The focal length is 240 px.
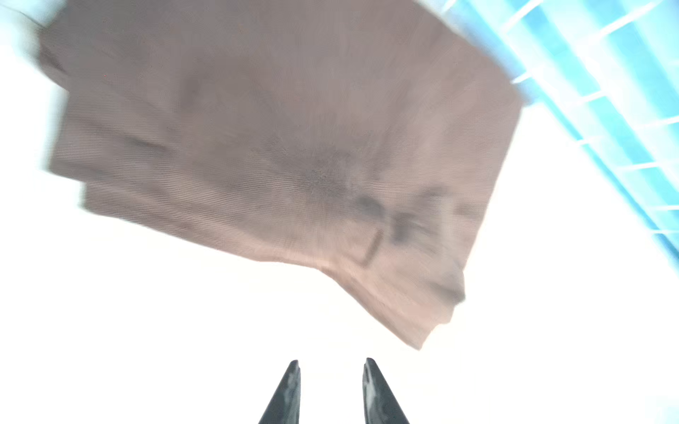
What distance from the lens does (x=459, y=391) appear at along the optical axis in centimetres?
27.5

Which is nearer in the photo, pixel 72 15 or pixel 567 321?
pixel 72 15

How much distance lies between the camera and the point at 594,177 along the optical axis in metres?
0.324

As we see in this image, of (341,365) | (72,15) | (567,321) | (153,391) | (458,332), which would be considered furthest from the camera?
(567,321)

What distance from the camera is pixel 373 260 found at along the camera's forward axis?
185 millimetres

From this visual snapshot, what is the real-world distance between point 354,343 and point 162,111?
23.2cm

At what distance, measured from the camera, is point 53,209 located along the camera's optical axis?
16.2 centimetres

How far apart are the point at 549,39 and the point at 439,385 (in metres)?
0.356

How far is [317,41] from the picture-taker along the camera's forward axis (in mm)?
170

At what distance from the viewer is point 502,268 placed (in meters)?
0.286

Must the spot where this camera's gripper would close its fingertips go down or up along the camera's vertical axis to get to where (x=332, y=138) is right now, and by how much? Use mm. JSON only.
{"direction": "up", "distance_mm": 115}

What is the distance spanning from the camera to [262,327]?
0.677 ft

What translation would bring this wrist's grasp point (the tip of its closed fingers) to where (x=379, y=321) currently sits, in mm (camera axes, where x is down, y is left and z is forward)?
(26, -45, 120)

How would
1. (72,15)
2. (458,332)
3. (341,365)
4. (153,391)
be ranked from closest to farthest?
1. (72,15)
2. (153,391)
3. (341,365)
4. (458,332)

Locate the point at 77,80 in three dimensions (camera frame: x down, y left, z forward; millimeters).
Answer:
(-81, 146, 137)

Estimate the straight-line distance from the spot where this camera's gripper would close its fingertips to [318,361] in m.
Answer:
0.144

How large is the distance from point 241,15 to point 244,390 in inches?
10.39

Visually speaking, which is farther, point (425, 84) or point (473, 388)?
point (473, 388)

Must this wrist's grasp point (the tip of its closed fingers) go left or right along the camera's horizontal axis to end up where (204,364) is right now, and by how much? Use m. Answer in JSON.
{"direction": "left", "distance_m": 0.102}

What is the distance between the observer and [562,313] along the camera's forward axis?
32.5cm

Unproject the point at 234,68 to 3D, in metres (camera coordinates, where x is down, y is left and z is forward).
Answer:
(-0.099, 0.064, 0.156)

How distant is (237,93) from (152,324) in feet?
0.565

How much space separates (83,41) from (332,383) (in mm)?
292

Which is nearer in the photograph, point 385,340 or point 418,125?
point 418,125

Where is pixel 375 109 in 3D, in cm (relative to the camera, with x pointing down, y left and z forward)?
(-9.1, -3.6, 19.2)

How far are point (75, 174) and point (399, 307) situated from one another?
0.237 m

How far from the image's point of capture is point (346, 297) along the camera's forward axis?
0.227m
